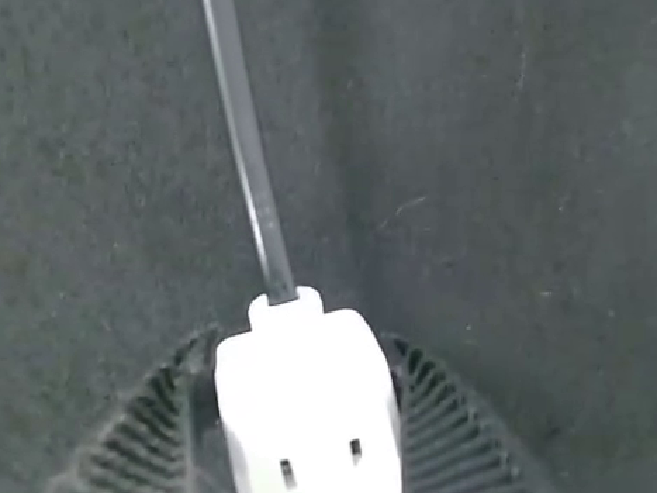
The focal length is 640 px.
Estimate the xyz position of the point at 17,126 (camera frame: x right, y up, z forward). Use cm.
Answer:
(-6.0, 2.3, 12.6)

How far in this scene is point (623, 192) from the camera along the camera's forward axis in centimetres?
14.8

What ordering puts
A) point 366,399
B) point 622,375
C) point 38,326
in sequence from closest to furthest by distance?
point 366,399
point 38,326
point 622,375

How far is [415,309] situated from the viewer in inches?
5.54

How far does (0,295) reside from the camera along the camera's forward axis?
12.6 centimetres

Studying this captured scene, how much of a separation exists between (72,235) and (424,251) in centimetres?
7.3

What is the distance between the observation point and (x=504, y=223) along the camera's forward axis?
143 millimetres

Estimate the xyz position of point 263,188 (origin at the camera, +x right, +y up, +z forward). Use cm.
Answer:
(-1.2, 1.0, 11.4)

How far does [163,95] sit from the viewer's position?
0.427 ft

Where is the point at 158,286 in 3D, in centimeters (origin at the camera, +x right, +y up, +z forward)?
(-3.5, -0.8, 13.1)

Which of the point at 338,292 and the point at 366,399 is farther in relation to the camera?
the point at 338,292

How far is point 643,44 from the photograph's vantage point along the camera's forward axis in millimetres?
148

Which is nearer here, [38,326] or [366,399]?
[366,399]

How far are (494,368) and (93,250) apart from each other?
0.09 meters

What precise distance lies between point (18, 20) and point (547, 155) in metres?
0.11

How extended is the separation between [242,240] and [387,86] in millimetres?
45

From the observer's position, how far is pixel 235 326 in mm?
133

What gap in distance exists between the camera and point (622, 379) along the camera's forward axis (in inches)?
5.88

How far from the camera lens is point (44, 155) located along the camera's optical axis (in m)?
0.13

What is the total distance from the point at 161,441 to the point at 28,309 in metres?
0.05

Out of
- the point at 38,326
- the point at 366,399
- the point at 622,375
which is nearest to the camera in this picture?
the point at 366,399

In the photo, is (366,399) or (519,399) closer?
(366,399)
